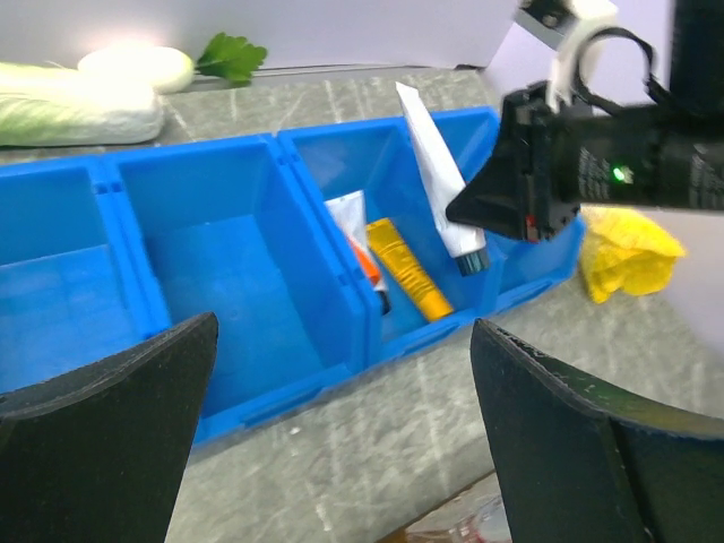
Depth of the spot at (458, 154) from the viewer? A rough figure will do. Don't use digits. Six hundred eighteen millimetres.
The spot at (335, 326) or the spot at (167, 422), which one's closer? The spot at (167, 422).
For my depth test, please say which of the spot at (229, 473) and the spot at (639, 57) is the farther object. The spot at (639, 57).
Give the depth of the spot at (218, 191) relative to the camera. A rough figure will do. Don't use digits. Four hundred forty-six millimetres.
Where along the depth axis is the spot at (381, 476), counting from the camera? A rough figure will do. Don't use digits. Four hundred nine millimetres.
